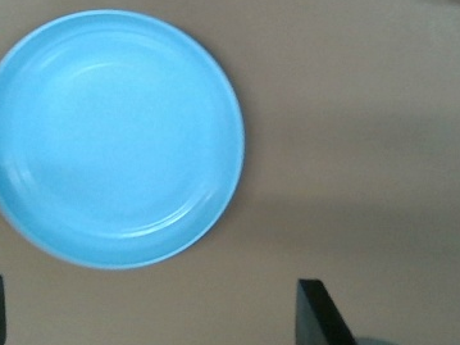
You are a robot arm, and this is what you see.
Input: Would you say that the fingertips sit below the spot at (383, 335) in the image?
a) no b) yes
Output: a) no
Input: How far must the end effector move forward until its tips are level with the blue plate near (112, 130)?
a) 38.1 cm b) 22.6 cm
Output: b) 22.6 cm
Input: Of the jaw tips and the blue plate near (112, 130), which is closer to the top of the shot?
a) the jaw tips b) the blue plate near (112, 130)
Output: b) the blue plate near (112, 130)
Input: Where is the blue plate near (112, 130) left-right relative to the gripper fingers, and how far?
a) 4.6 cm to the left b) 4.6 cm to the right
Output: a) 4.6 cm to the left
